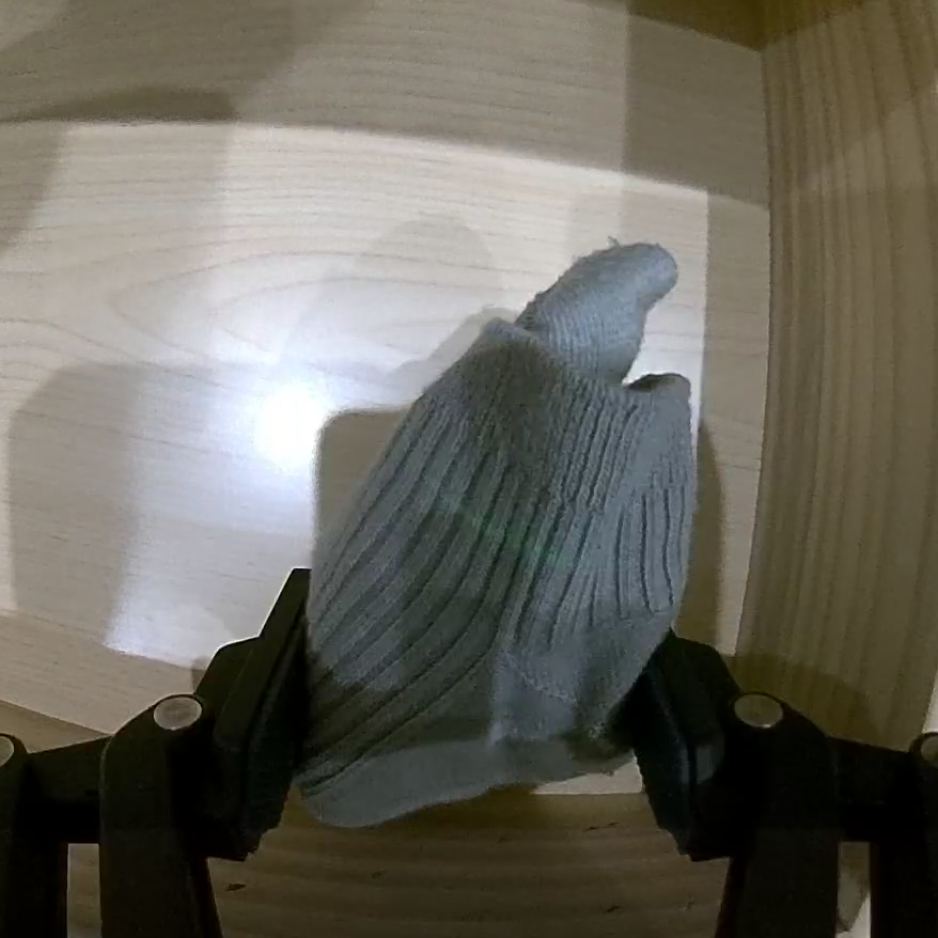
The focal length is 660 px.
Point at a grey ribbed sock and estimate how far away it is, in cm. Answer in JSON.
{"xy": [525, 537], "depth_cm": 8.3}
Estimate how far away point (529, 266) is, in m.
0.163
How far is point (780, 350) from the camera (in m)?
0.162
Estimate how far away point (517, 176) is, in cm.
16.4
